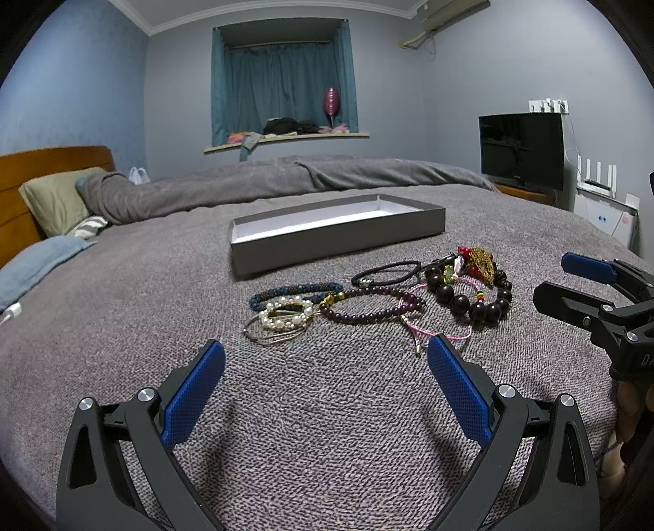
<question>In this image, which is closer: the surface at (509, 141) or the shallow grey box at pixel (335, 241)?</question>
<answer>shallow grey box at pixel (335, 241)</answer>
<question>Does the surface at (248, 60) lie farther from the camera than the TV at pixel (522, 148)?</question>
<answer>yes</answer>
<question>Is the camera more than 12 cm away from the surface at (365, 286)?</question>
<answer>yes</answer>
